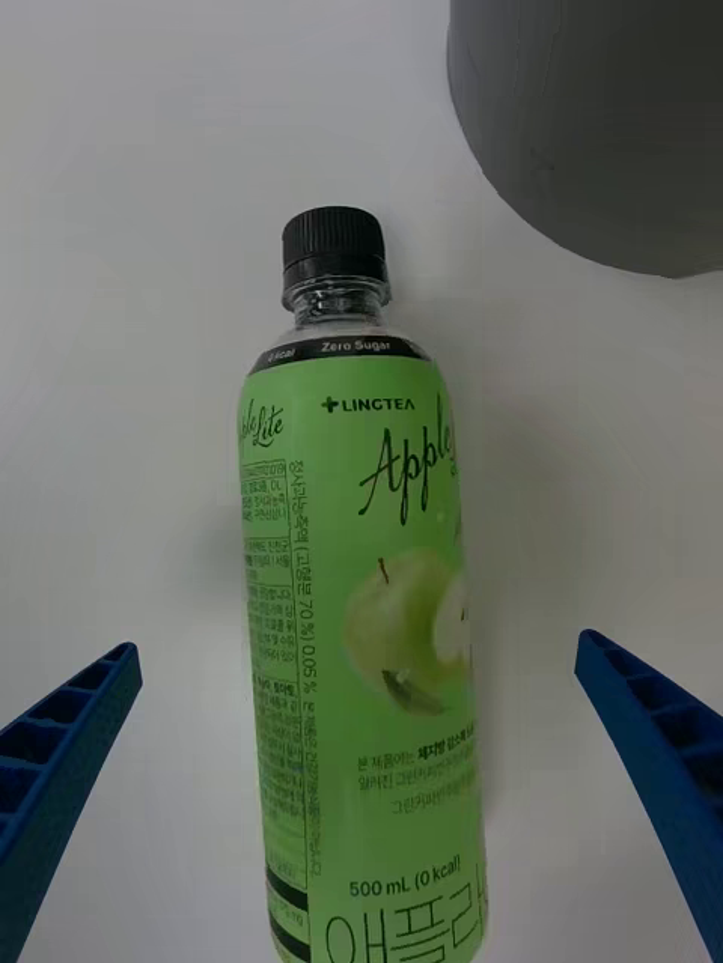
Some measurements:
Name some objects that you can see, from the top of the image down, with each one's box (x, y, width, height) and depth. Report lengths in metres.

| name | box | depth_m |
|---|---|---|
| gray cylindrical object | [449, 0, 274, 277] | 0.143 |
| green plastic bottle | [238, 208, 249, 755] | 0.144 |

